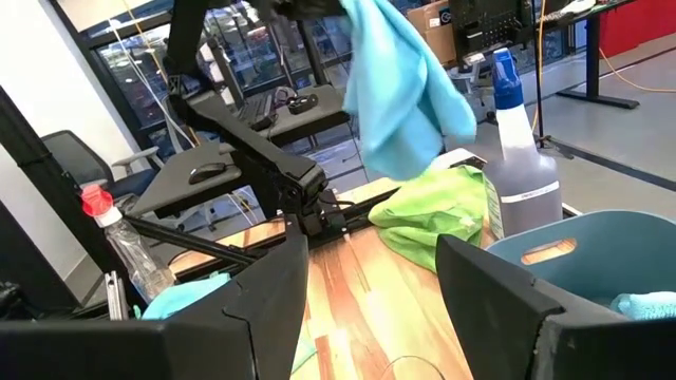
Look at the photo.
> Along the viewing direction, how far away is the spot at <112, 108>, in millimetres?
3356 millimetres, roughly.
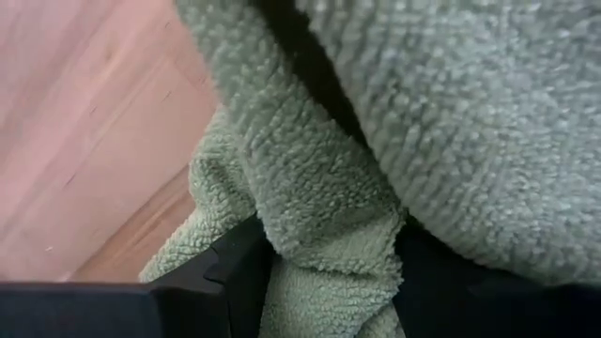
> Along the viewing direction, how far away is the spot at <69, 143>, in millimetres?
124 millimetres, roughly.
